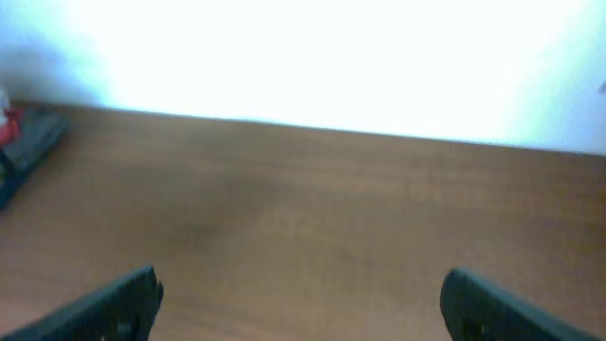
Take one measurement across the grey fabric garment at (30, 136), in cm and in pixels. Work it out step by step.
True size ≈ 6.5 cm
Endpoints: (20, 127), (46, 149)
Apparent size = √((46 - 20)² + (149 - 127)²) = 34 px
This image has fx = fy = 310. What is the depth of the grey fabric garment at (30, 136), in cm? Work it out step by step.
Distance from the camera = focal length · true size / apparent size = 310 · 6.5 / 34 = 59.3 cm
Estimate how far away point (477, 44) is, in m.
0.441
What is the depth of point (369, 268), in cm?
43.9
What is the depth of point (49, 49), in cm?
62.9
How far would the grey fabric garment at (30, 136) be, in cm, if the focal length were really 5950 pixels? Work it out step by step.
Distance from the camera = focal length · true size / apparent size = 5950 · 6.5 / 34 = 1137.5 cm
